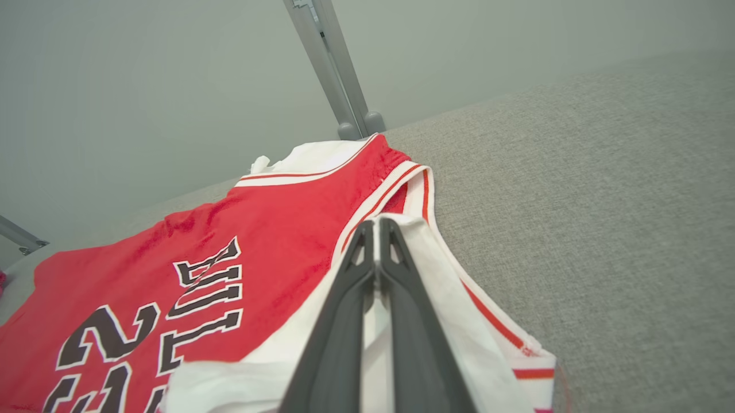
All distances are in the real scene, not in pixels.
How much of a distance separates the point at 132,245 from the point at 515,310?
1.084 ft

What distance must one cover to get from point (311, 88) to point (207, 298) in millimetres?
451

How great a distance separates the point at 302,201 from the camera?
0.232 meters

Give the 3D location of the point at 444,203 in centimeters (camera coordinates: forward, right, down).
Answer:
(19.3, 5.3, -0.1)

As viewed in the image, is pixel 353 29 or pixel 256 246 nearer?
pixel 256 246

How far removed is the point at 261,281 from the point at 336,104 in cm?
45.5

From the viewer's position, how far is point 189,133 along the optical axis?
575 millimetres

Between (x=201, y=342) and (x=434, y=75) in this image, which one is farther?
(x=434, y=75)

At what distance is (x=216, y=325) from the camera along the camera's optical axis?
176 millimetres

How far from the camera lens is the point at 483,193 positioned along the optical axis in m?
0.190

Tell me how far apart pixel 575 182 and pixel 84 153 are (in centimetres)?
83.9

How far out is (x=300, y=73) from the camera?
1.697ft

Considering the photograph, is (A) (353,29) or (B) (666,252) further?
(A) (353,29)

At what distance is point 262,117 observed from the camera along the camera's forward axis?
0.566 m

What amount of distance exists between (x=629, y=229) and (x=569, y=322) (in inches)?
2.56

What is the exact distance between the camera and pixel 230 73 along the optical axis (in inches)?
19.88

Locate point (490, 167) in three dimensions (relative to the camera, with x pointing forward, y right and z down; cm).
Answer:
(20.5, 9.1, -2.8)

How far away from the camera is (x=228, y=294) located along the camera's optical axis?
18.9cm

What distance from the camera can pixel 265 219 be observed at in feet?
0.749

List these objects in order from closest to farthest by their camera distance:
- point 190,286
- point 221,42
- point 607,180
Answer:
point 607,180
point 190,286
point 221,42

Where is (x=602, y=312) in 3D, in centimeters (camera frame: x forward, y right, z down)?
(12.2, 10.5, 4.8)

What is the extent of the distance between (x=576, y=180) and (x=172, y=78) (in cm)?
61.9

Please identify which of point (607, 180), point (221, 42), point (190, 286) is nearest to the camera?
point (607, 180)
